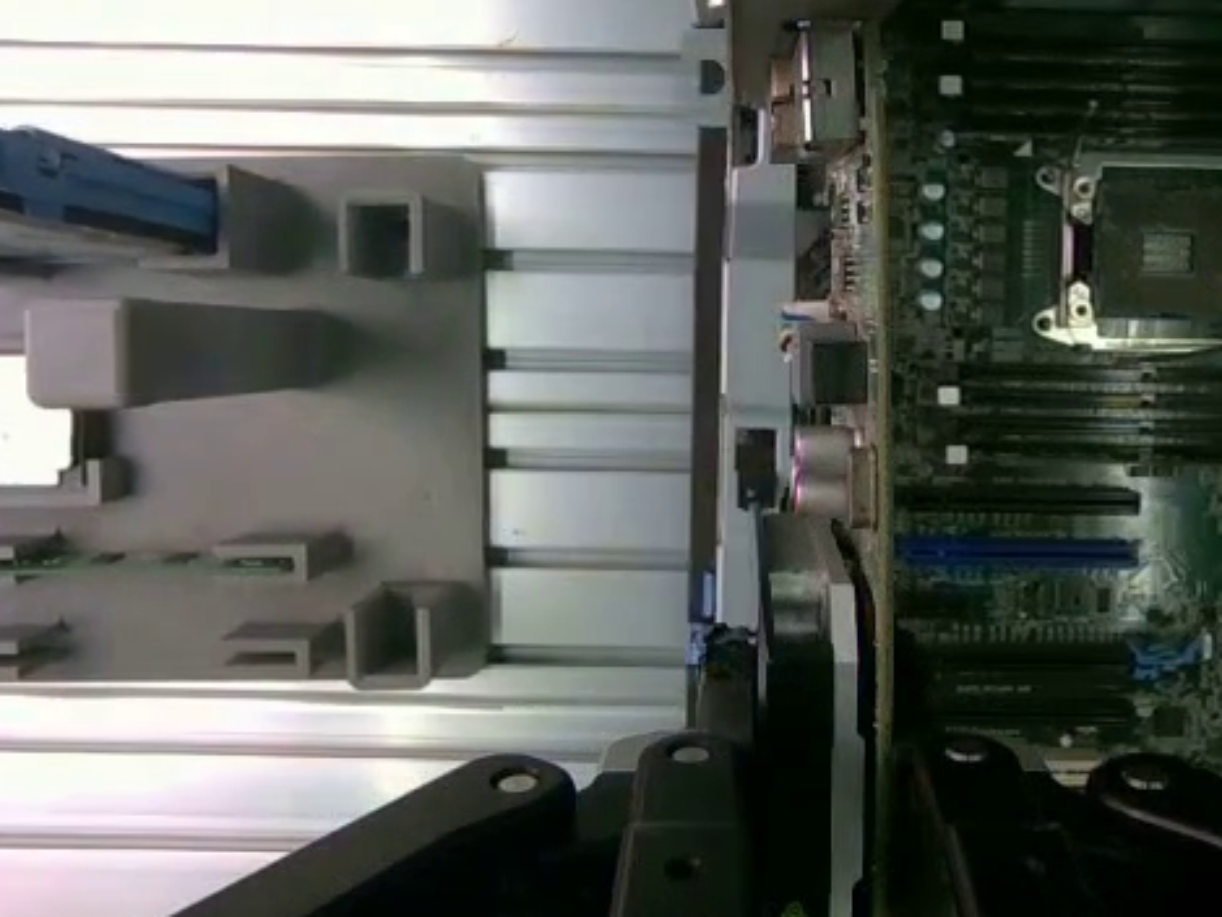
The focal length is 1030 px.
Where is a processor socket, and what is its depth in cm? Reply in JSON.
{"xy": [1160, 248], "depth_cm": 39.0}
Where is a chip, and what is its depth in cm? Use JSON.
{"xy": [14, 425], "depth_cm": 38.7}
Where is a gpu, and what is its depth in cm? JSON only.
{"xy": [809, 694], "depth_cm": 12.1}
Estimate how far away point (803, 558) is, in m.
0.13
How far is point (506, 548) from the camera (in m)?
0.41
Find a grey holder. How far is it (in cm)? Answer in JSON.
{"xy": [277, 433], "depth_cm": 40.5}
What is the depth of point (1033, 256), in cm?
39.1
